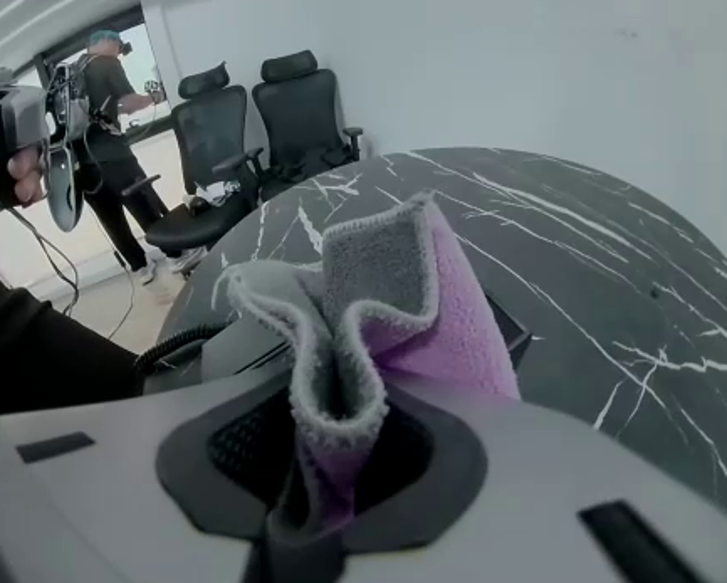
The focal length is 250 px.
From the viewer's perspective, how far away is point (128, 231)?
1215 millimetres

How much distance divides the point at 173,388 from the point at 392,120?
1186 millimetres

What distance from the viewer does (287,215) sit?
385 mm

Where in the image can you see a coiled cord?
[177,346]

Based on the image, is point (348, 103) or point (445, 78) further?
point (348, 103)

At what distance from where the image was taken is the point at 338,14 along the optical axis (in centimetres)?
81.7

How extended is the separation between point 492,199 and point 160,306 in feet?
5.405

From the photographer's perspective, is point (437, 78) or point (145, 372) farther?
point (437, 78)

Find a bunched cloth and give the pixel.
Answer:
(395, 283)

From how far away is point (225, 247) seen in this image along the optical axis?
33.6 cm

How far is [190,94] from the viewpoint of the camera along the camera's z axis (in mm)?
933

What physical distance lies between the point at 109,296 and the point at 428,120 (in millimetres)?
2226

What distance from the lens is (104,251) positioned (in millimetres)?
1465

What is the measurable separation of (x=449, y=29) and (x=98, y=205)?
1.956 metres

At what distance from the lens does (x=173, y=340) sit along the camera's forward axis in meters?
0.204

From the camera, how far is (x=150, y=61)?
0.847 m

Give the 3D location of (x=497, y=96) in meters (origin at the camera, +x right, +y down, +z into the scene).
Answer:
(0.379, -0.490, 0.522)

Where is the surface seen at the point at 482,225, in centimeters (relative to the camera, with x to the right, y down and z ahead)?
(15.7, -8.0, 31.4)

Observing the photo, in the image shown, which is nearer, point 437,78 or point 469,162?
point 469,162
